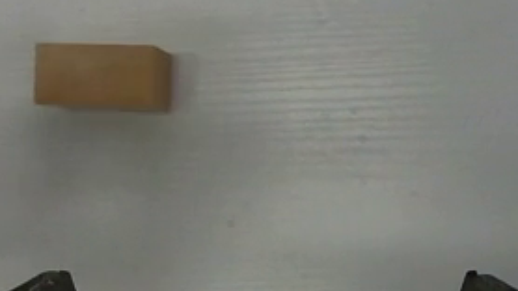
### If a grasp were aimed at the exact centre of this view, on which side of the tan block at pixel (84, 77) would the gripper close, left or right?
Right

### Dragging the tan block at pixel (84, 77) to the left in the image: away from the centre or toward the centre?
Away from the centre

